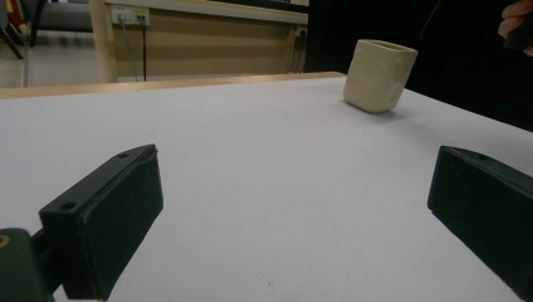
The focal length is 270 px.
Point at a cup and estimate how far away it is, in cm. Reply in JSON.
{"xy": [382, 64], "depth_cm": 43.2}
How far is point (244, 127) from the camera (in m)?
0.352
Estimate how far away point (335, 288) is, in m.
0.175
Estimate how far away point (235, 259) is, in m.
0.182
